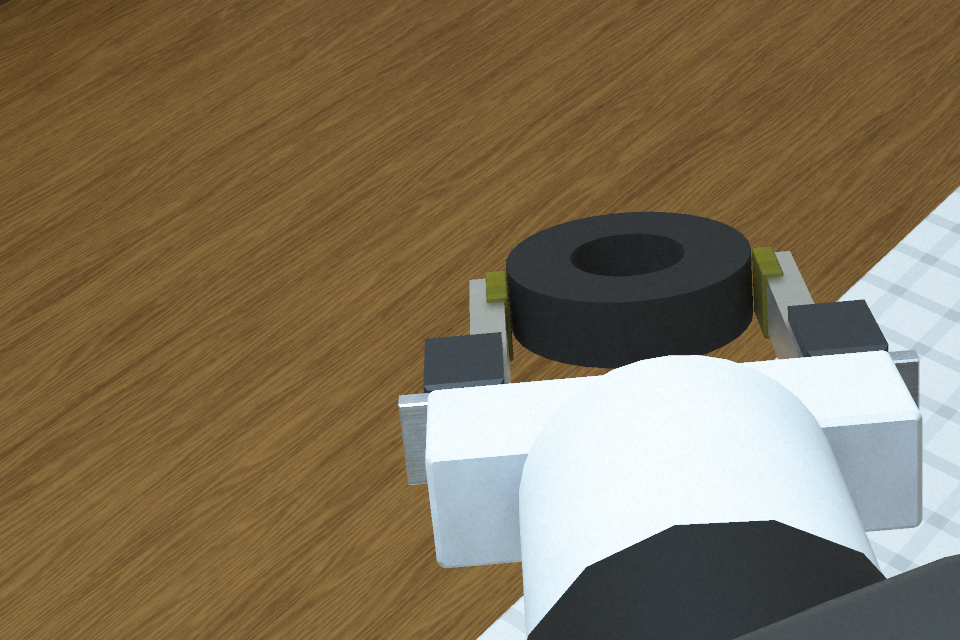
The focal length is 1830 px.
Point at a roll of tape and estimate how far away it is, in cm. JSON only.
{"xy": [630, 306], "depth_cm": 47.8}
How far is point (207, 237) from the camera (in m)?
2.17
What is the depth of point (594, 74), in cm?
241.7
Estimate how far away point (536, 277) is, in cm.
49.9
